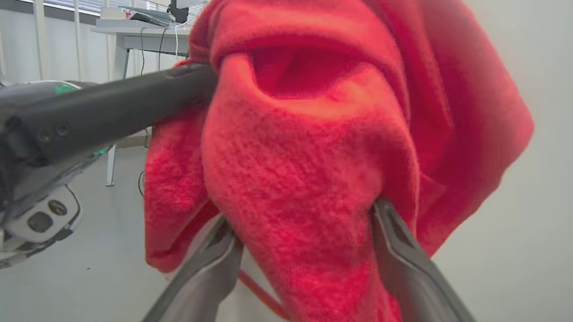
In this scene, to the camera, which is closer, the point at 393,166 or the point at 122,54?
the point at 393,166

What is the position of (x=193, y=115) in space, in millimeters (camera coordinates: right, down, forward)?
(-39, -19, 125)

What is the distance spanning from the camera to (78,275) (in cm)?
85.6

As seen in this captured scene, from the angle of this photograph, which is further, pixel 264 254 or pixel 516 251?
pixel 516 251

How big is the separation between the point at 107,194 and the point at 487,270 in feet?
4.805

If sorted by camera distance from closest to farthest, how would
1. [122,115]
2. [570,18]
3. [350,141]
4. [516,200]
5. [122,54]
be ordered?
1. [350,141]
2. [122,115]
3. [570,18]
4. [516,200]
5. [122,54]

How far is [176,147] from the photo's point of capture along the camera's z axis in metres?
0.122

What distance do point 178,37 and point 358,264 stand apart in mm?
1067

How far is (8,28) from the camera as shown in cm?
158.1

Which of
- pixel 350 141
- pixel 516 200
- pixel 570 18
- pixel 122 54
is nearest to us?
pixel 350 141

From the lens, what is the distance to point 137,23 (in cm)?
113.3

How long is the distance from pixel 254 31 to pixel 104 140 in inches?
2.70

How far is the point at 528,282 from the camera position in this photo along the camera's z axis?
581 mm

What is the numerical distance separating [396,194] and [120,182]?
1648mm

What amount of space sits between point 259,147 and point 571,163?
683 millimetres

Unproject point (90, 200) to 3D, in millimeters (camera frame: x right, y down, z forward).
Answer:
(-846, 168, 1308)

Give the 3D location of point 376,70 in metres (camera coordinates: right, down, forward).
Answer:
(0.030, -0.031, 0.098)

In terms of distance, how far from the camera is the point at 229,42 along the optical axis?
97 mm

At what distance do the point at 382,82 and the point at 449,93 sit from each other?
32 mm

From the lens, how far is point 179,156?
12.2cm

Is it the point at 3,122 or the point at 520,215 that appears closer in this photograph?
the point at 3,122

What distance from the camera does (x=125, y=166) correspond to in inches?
67.89

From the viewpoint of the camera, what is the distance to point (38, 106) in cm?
10.3
